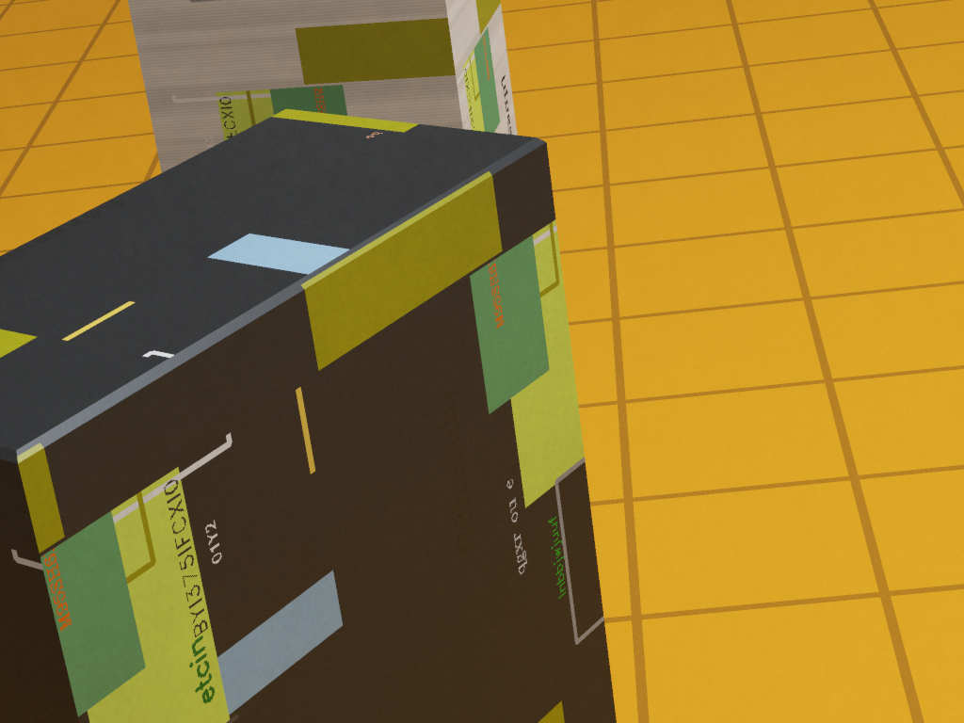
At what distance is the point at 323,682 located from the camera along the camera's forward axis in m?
0.243

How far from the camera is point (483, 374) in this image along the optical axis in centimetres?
25.9

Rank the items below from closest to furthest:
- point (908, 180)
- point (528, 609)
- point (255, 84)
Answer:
point (528, 609) → point (255, 84) → point (908, 180)

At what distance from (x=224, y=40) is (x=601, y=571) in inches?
8.28

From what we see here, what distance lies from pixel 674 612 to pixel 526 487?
230mm

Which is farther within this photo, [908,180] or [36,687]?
[908,180]

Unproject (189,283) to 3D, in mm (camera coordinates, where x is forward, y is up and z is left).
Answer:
(234, 8, 30)

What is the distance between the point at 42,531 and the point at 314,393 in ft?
0.126

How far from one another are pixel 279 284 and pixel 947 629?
0.277 m

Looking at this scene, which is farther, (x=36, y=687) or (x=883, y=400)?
(x=883, y=400)

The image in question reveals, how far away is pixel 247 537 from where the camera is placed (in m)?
0.229

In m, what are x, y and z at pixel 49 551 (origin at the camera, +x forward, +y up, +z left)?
(0.207, -0.017, 0.039)

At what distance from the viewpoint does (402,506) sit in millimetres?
250

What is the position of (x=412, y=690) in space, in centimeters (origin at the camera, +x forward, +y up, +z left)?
(25.7, -3.7, 0.8)

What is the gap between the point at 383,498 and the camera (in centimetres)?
24.7

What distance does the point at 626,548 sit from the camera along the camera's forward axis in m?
0.521

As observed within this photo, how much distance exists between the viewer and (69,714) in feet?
0.702

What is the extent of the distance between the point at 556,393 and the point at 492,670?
0.034 meters

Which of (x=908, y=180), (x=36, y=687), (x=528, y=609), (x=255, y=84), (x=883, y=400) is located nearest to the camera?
(x=36, y=687)

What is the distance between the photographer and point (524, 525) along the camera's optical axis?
0.270m

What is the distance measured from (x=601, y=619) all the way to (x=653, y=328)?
0.346 meters

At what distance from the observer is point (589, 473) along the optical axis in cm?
55.7
